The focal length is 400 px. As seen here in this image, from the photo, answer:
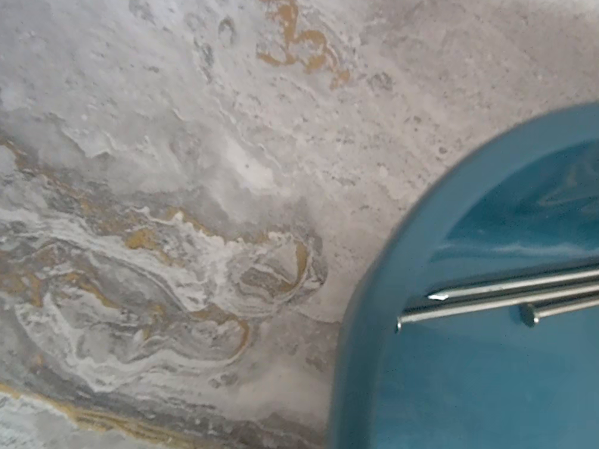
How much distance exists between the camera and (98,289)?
113 mm

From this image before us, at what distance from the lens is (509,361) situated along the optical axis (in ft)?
0.373

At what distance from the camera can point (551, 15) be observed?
13.0 centimetres

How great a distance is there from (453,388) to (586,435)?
4.8 cm

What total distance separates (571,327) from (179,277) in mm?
119

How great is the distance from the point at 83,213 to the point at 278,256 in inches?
2.07

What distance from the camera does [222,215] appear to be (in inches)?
4.59

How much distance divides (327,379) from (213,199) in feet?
0.193

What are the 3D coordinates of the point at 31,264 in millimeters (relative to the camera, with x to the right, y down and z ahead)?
(-69, 10, 112)

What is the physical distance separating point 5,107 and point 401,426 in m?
0.134

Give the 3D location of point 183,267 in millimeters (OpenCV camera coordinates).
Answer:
(-32, 12, 115)

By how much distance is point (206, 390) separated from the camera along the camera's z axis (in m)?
0.112

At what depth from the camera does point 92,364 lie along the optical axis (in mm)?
111

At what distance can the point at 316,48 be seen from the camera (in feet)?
0.404

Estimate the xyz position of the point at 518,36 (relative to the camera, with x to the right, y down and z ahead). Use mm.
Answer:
(72, -57, 129)

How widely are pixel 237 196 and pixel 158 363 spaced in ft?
0.158

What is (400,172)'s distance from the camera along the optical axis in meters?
0.122

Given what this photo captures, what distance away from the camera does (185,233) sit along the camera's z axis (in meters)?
0.116
